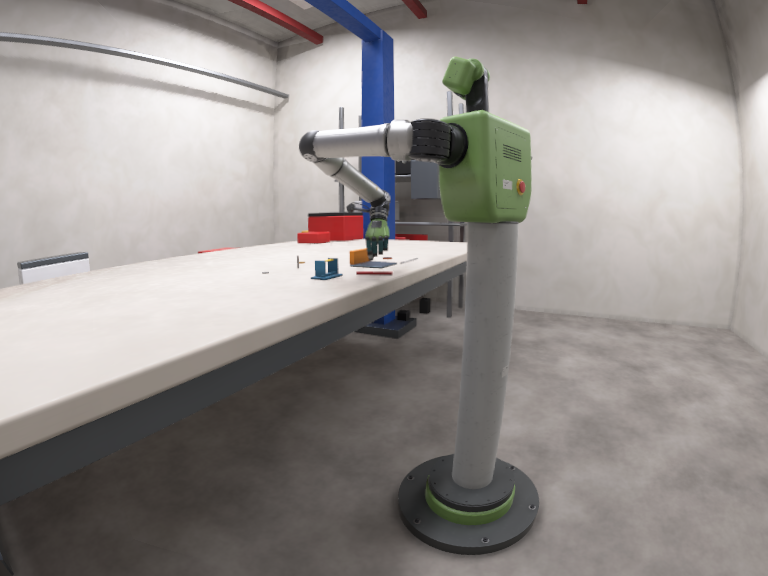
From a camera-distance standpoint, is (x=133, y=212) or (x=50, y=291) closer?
(x=50, y=291)

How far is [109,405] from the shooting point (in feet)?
1.28

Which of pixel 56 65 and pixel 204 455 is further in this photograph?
pixel 56 65

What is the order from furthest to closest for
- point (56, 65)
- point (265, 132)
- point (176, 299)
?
point (265, 132) > point (56, 65) > point (176, 299)

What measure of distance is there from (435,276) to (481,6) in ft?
12.96

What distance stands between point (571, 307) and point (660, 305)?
1.07m

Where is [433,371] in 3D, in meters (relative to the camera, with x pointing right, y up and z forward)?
(0.340, -0.574, 2.493)

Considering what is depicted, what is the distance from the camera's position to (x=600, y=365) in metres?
2.42

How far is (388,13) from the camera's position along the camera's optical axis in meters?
4.07

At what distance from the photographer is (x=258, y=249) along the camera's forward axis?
2310 millimetres

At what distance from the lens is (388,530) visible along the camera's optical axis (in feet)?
3.63

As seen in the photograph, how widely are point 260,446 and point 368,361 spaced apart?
47.58 inches

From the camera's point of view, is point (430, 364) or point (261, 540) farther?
point (430, 364)

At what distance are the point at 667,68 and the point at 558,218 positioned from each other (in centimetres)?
227.9

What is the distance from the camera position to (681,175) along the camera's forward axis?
116.26 inches

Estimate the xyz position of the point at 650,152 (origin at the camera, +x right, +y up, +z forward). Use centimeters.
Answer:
(285.1, 145.0, 307.6)

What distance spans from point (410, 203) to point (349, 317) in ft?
11.77

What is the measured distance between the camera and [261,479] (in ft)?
4.45

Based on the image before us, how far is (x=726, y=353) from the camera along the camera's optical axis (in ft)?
7.58

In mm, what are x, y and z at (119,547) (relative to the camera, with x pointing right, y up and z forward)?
(-924, -907, 836)

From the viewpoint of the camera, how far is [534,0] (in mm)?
3231

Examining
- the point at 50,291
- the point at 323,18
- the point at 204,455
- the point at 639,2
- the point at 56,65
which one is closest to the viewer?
the point at 50,291

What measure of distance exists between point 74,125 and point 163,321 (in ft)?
12.04
